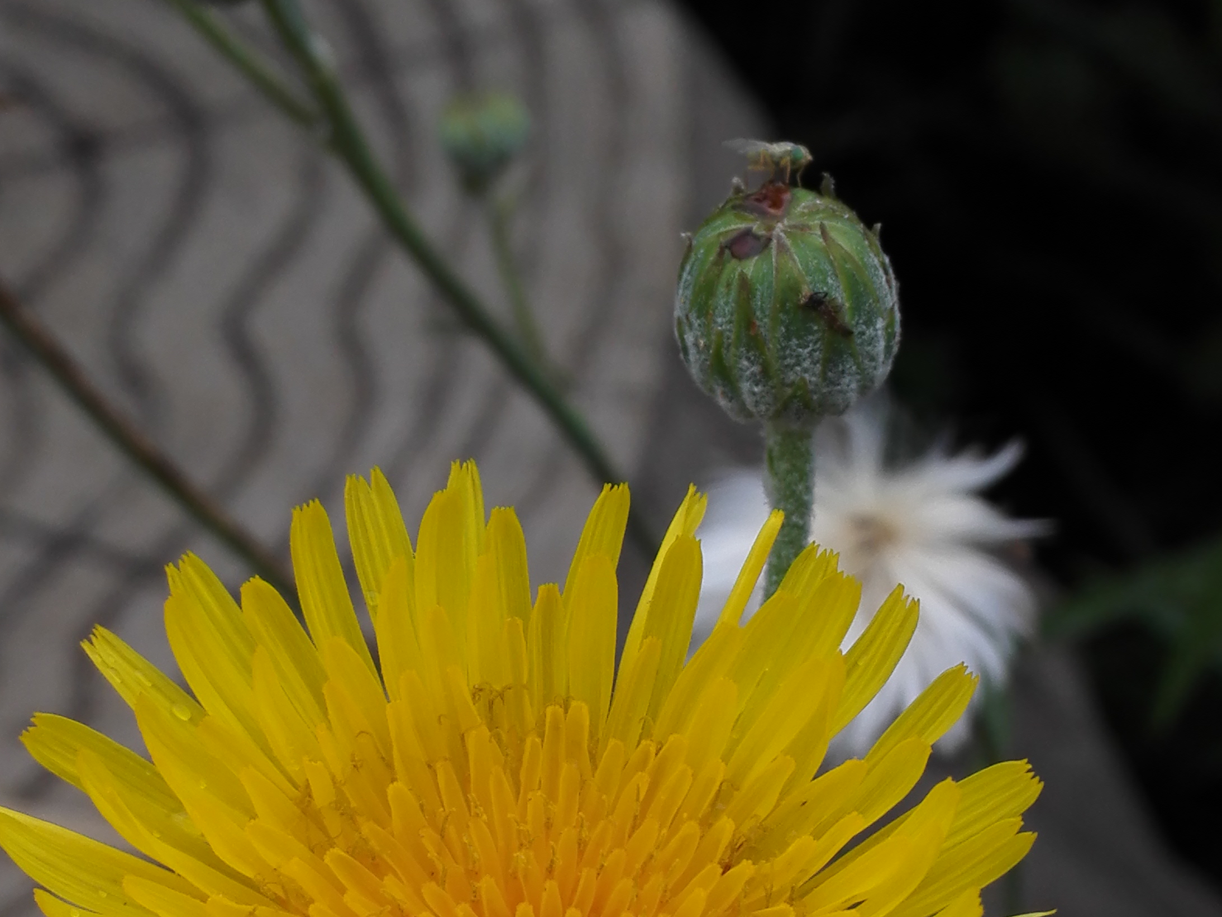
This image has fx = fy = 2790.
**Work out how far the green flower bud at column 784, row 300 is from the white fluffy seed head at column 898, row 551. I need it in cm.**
3.5 centimeters

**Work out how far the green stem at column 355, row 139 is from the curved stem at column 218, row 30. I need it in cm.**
1.0 centimeters

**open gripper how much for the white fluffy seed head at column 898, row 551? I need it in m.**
0.018 meters

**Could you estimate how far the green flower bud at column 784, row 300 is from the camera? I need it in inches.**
4.4 inches

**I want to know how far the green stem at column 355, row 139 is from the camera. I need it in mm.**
139 millimeters

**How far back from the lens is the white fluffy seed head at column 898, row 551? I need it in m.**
0.145 meters

